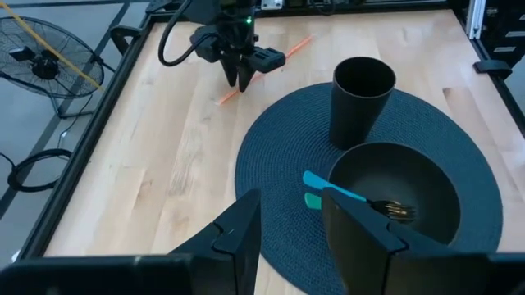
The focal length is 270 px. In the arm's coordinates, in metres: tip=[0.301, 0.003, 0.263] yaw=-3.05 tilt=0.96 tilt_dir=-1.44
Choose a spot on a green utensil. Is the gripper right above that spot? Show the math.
Green utensil: pixel (312, 200)
Spot straight below the gripper: (286, 289)
Error right in the picture: about 0.032 m
Error up in the picture: about 0.074 m
Picture right, in the arm's axes = (cos(yaw), sin(yaw)) = (cos(-3.05), sin(-3.05)) = (-0.996, -0.091)
Picture up, in the arm's axes = (-sin(yaw), cos(yaw)) = (0.091, -0.996)
Move = error right * picture right + error up * picture up = 0.032 * (-0.996, -0.091) + 0.074 * (0.091, -0.996) = (-0.025, -0.077) m
Goal = tip + move = (0.301, 0.003) + (-0.025, -0.077) = (0.276, -0.074) m
Length of the move = sqrt((-0.025)^2 + (-0.077)^2) = 0.081 m
Lined up (within 0.02 m)? 0.081 >= 0.02, so no
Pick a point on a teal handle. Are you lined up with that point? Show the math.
Teal handle: pixel (312, 180)
Spot straight below the gripper: (286, 289)
Error right in the picture: about 0.034 m
Error up in the picture: about 0.100 m
Picture right, in the arm's axes = (cos(yaw), sin(yaw)) = (cos(-3.05), sin(-3.05)) = (-0.996, -0.091)
Picture up, in the arm's axes = (-sin(yaw), cos(yaw)) = (0.091, -0.996)
Move = error right * picture right + error up * picture up = 0.034 * (-0.996, -0.091) + 0.100 * (0.091, -0.996) = (-0.025, -0.103) m
Goal = tip + move = (0.301, 0.003) + (-0.025, -0.103) = (0.276, -0.100) m
Length of the move = sqrt((-0.025)^2 + (-0.103)^2) = 0.106 m
Lined up (within 0.02 m)? 0.106 >= 0.02, so no
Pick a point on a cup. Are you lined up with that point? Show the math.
Cup: pixel (363, 83)
Spot straight below the gripper: (286, 289)
Error right in the picture: about 0.120 m
Error up in the picture: about 0.246 m
Picture right, in the arm's axes = (cos(yaw), sin(yaw)) = (cos(-3.05), sin(-3.05)) = (-0.996, -0.091)
Picture up, in the arm's axes = (-sin(yaw), cos(yaw)) = (0.091, -0.996)
Move = error right * picture right + error up * picture up = 0.120 * (-0.996, -0.091) + 0.246 * (0.091, -0.996) = (-0.097, -0.256) m
Goal = tip + move = (0.301, 0.003) + (-0.097, -0.256) = (0.204, -0.253) m
Length of the move = sqrt((-0.097)^2 + (-0.256)^2) = 0.274 m
Lined up (within 0.02 m)? 0.274 >= 0.02, so no
